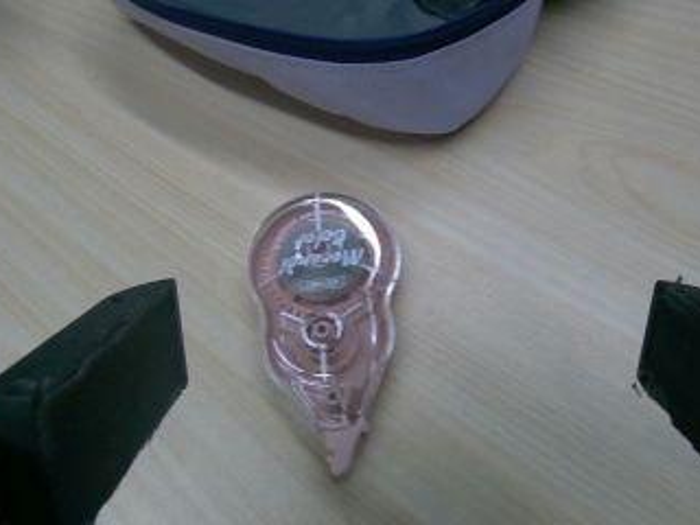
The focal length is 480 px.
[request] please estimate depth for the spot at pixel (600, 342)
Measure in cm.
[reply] 15
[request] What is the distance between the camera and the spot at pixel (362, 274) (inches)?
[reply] 6
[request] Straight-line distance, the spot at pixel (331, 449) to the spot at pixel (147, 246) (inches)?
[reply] 4
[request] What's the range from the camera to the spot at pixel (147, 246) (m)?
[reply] 0.18
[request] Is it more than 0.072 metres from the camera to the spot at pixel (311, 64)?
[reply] Yes
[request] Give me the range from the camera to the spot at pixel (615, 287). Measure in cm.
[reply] 15
